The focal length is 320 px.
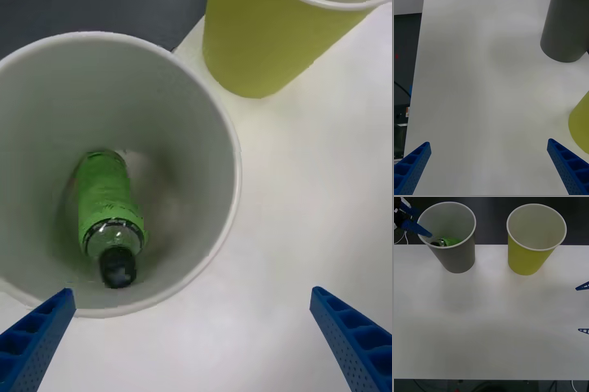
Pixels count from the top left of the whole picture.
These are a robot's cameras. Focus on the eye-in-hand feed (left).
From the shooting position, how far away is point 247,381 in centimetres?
43.3

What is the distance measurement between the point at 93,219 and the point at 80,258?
0.10 m

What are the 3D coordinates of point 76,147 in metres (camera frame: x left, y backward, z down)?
(0.147, -0.394, -0.060)

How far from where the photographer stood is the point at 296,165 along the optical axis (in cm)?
50.3

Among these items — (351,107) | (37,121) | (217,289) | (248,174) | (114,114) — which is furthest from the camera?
(351,107)

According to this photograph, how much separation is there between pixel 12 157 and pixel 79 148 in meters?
0.12

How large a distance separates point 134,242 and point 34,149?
0.14m

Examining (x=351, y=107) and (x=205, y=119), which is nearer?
(x=205, y=119)

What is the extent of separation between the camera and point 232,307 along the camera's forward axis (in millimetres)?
449

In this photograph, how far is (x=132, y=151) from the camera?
45.9cm

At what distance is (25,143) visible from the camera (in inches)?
11.95

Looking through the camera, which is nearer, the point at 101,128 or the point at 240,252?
the point at 101,128

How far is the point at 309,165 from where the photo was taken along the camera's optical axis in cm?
50.7

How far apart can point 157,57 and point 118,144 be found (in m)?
0.20

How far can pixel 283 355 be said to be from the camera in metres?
0.45

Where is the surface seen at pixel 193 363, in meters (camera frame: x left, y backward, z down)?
(0.004, -0.427, 0.228)

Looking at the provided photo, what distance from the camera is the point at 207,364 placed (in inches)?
16.91
